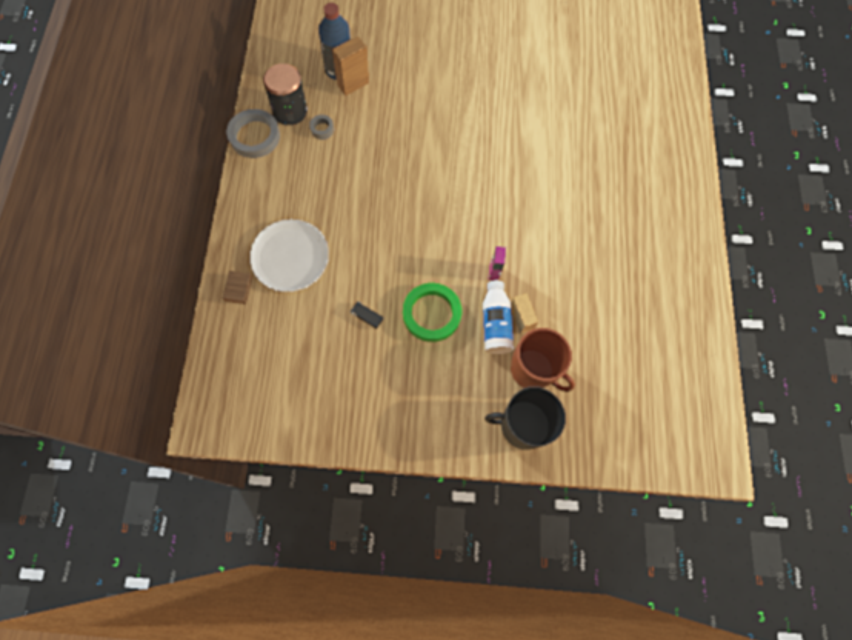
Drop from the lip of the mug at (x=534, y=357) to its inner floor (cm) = 10.6
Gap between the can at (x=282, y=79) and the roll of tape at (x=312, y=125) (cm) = 2.1
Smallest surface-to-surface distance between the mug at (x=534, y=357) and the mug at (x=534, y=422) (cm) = 1.0
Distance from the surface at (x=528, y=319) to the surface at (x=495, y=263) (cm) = 11.5
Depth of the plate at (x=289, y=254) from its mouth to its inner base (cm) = 1.4
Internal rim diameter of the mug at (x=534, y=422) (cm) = 9.3
